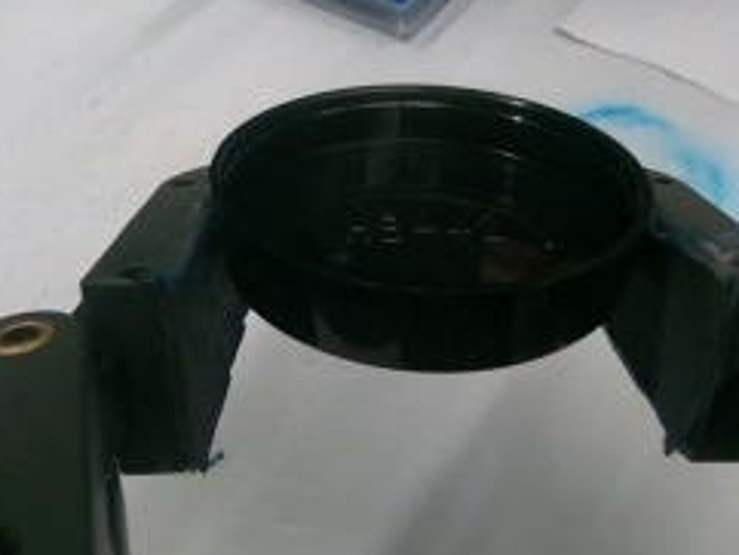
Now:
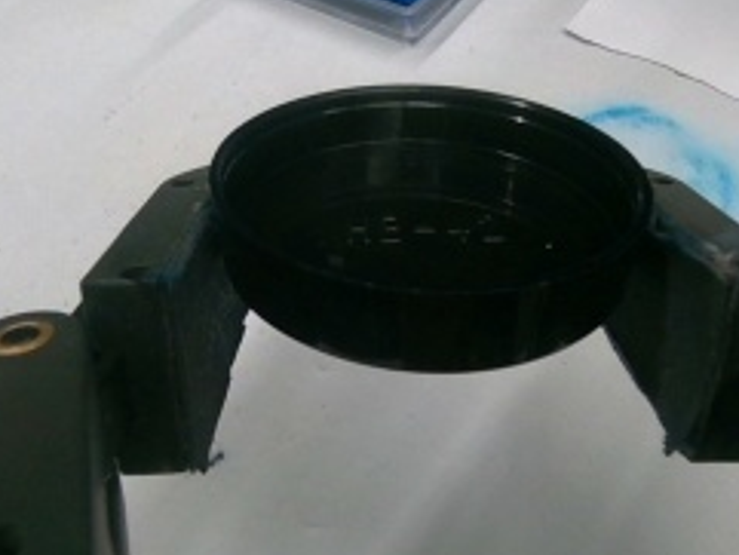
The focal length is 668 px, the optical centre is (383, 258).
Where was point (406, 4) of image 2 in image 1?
[399, 0]
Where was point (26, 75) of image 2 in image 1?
[10, 61]
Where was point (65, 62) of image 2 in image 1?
[51, 50]
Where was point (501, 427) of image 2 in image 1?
[490, 425]
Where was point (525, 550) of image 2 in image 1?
[513, 549]
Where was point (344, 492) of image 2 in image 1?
[329, 488]
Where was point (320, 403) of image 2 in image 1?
[305, 397]
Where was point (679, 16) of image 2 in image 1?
[672, 18]
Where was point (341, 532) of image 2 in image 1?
[325, 529]
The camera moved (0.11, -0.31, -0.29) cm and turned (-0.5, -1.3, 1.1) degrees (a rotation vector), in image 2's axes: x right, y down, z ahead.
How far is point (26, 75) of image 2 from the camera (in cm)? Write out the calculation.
Match in image 1: (10, 61)
Lens distortion: small
Corrected for the turn = (10, 61) rotated by (0.5, 1.3, -1.1) degrees = (25, 64)
Shift in y = 64 − 75 = -11 px
Pixels from centre = 64 − 258 = -194 px
Depth = (focal length × move down − pixels from centre × move ahead) / shift = (668 × (-0.31) − (-194) × (-0.29)) / (-11) = (-207.08 − 56.26) / (-11) = -263.34 / (-11) = 23.9 cm
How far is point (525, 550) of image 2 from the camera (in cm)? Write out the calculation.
Match in image 1: (513, 549)
Lens distortion: small
Corrected for the turn = (513, 549) rotated by (0.5, 1.3, -1.1) degrees = (534, 541)
Shift in x = 534 − 525 = 9 px, too small to triangulate
Depth ≈ 13.3 cm
